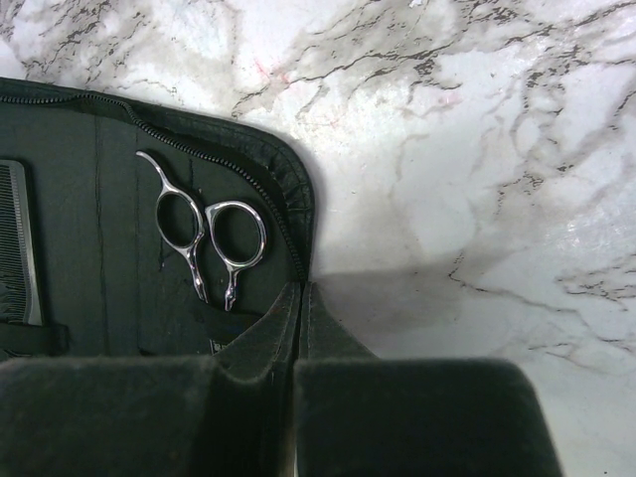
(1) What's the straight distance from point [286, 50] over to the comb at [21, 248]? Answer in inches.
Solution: 6.5 inches
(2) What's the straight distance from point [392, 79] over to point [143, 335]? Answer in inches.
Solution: 6.5 inches
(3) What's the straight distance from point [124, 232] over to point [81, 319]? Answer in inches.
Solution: 2.5 inches
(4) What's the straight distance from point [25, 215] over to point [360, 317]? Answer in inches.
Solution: 6.6 inches
